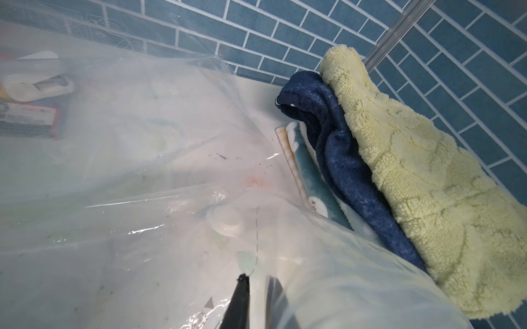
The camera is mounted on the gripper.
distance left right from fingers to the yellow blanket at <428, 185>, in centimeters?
That's 19.8 cm right.
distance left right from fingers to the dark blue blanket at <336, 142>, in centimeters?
That's 11.6 cm right.
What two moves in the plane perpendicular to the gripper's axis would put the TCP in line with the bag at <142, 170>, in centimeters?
It's 16.4 cm left and 2.6 cm down in the gripper's frame.
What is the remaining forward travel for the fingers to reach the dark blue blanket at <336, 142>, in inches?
Around 7.9 in forward.
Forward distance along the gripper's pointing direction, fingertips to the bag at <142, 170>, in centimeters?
17.4 cm forward.
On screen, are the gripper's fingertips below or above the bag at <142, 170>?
The gripper's fingertips appear below the bag at <142, 170> in the photo.
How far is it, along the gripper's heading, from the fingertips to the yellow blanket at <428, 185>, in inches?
About 4.9 in.
